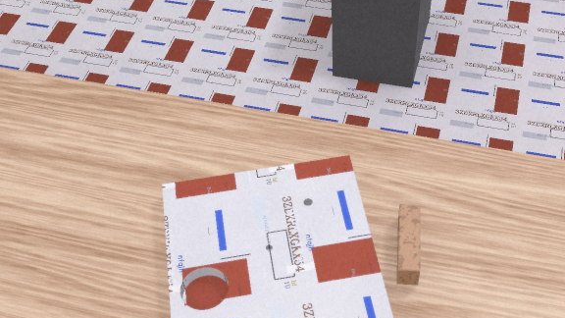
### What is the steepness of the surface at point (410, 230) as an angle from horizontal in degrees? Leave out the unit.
0

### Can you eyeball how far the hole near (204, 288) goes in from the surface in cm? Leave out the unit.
1.3

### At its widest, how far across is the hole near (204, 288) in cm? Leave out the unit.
4.1

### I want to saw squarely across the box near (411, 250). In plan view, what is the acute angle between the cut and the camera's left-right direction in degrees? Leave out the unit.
11

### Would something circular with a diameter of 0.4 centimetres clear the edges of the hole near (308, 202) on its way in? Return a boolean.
True

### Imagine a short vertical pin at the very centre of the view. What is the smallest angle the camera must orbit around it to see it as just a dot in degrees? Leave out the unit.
40

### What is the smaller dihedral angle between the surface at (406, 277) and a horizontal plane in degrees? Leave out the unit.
90

